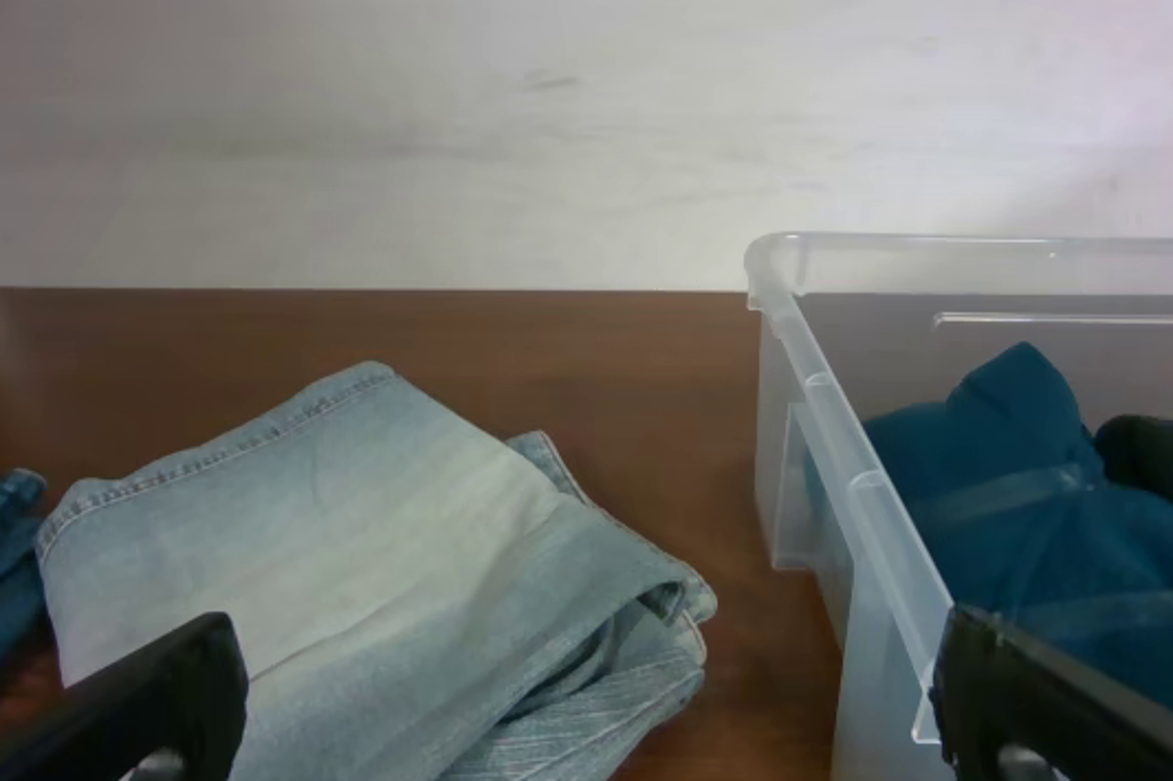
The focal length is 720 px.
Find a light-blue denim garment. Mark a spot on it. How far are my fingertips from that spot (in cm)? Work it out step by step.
Where the fingertips would meet: at (590, 648), depth ≈ 9.5 cm
Light-blue denim garment: at (465, 621), depth ≈ 26.5 cm
Ahead = object depth − fingertip depth = 26.5 − 9.5 = 17.0 cm
Right of the fingertips ≈ -4.8 cm
Down from the fingertips ≈ 5.0 cm
Total distance = √(ahead² + right² + down²) = √(17.0² + (-4.8)² + 5.0²) = 18.4 cm
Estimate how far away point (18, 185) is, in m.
0.572
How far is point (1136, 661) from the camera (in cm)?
20.7
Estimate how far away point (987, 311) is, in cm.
35.2
